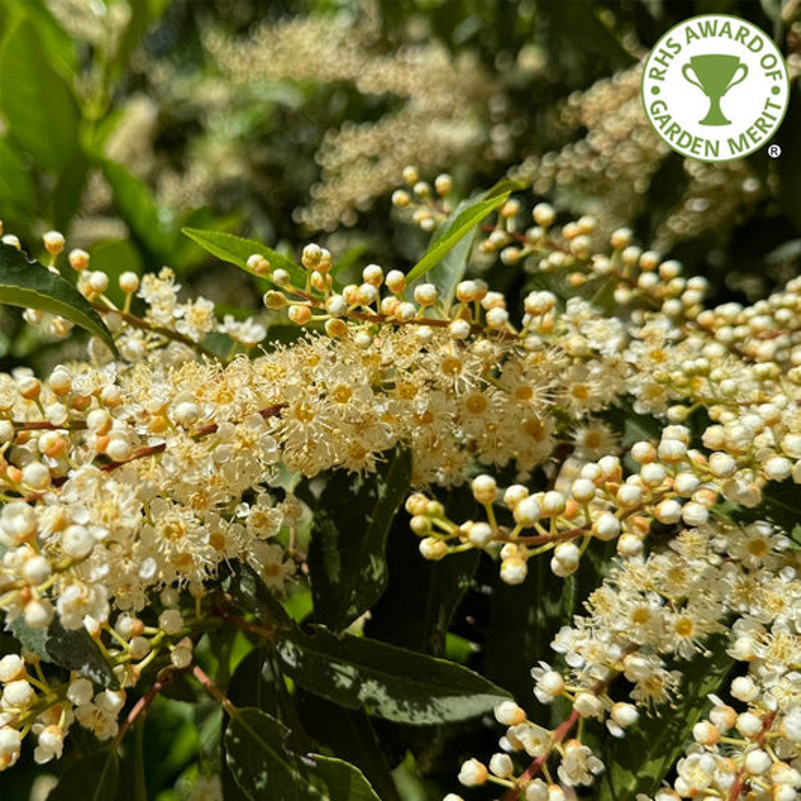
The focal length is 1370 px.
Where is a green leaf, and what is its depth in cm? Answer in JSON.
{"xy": [385, 678], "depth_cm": 32.3}
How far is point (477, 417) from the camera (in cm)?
33.2
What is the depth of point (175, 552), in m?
0.307
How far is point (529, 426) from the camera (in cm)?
34.0
